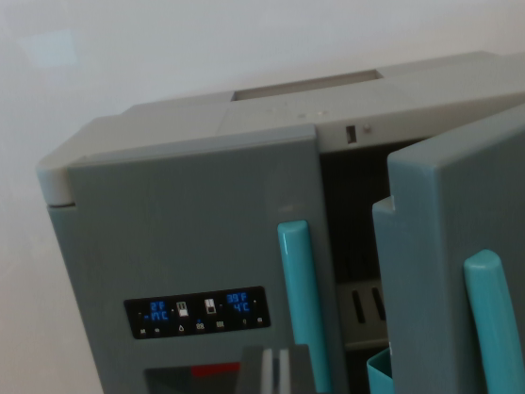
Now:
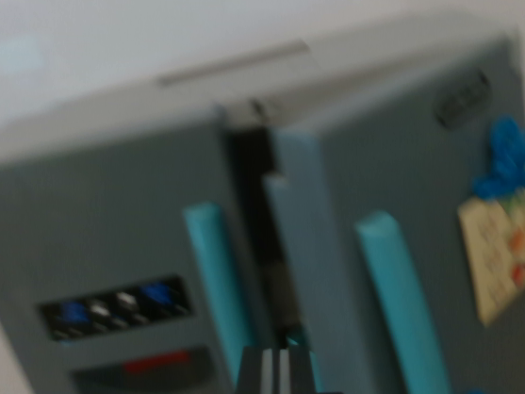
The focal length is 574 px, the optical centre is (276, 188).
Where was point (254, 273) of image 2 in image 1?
[333, 293]
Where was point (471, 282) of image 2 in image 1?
out of view
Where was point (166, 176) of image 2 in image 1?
[264, 192]
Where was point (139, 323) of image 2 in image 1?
[218, 329]
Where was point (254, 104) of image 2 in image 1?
[349, 128]
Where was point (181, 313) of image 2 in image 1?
[258, 324]
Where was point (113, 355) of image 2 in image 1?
[188, 358]
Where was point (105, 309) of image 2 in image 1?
[188, 312]
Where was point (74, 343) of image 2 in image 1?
[154, 342]
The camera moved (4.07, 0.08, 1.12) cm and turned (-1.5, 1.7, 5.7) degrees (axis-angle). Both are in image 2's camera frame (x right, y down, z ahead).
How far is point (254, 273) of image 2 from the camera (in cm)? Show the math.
In image 1: (333, 293)
Lens distortion: small
Corrected for the turn = (333, 293) rotated by (1.5, -1.7, -5.7) degrees = (325, 272)
Disparity in x = 325 − 254 = 71 px
Pixels from centre = 325 − 276 = 49 px
Depth = (focal length × move right − pixels from centre × move ahead) / disparity = (574 × 4.07 − 49 × 1.12) / 71 = (2336.18 − 54.88) / 71 = 2281.3 / 71 = 32.1 cm
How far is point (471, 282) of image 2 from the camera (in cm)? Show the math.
In image 1: out of view, so can't triangulate
Depth ≈ 30.3 cm
